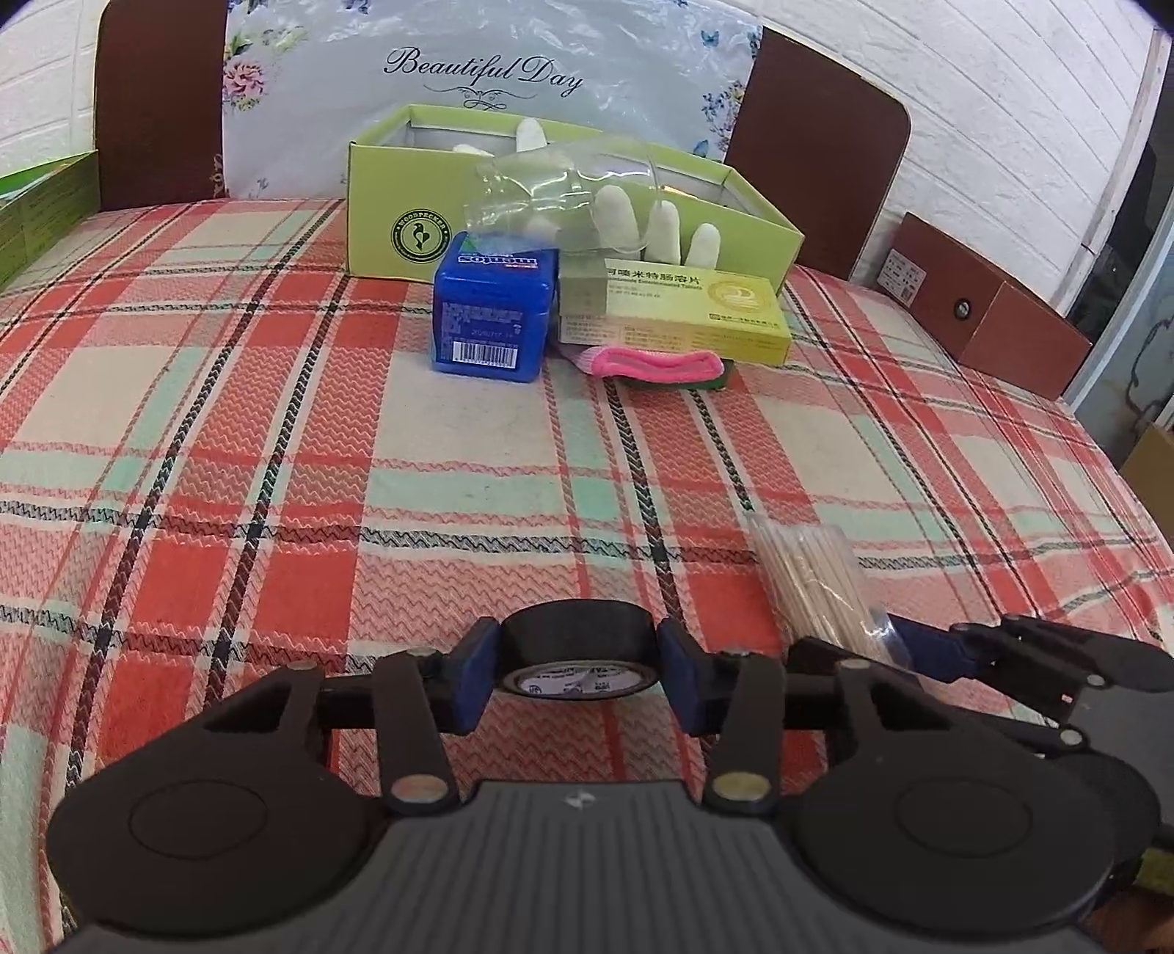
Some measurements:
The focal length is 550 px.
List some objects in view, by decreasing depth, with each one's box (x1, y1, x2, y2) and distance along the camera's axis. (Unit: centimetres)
1. brown box: [877, 213, 1091, 399]; 42.2 cm
2. green cardboard box: [347, 105, 803, 291]; 26.0 cm
3. blue plastic box: [431, 233, 557, 382]; 23.0 cm

